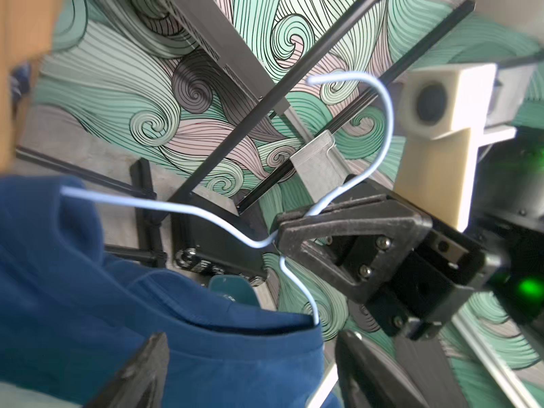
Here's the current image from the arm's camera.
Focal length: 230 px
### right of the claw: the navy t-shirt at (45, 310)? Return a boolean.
False

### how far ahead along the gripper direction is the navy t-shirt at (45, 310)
The navy t-shirt at (45, 310): 1.9 cm.

